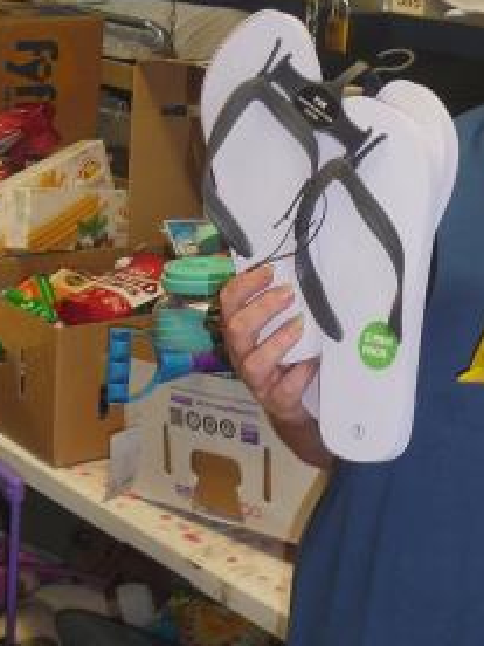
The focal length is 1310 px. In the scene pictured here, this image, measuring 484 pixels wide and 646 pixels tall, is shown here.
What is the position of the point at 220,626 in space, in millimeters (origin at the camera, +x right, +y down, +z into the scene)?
(-36, 513, 2202)

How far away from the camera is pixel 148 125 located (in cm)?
217

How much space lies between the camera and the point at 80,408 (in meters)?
1.88

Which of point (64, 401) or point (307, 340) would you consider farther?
point (64, 401)

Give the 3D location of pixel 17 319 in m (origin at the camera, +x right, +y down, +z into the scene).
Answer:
(-0.33, 0.00, 1.90)

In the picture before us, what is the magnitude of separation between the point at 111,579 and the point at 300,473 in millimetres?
806

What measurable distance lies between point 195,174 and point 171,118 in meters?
0.11

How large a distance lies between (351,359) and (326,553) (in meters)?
0.17

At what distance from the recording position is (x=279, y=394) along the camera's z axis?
1058 mm

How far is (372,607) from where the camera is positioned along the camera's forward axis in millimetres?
989

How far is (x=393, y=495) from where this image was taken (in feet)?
3.26

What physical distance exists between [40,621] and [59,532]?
1.21 meters

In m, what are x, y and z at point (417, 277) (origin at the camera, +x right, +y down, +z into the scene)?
(0.13, -0.03, 0.95)

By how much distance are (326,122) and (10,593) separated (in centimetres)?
119

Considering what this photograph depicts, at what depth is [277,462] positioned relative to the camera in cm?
171

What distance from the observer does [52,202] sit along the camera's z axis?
2.18 metres

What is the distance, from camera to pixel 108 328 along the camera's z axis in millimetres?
1847

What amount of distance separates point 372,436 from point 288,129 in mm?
255

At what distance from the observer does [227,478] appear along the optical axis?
1.75 m

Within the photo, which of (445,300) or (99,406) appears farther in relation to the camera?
(99,406)

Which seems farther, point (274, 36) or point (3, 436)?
point (3, 436)
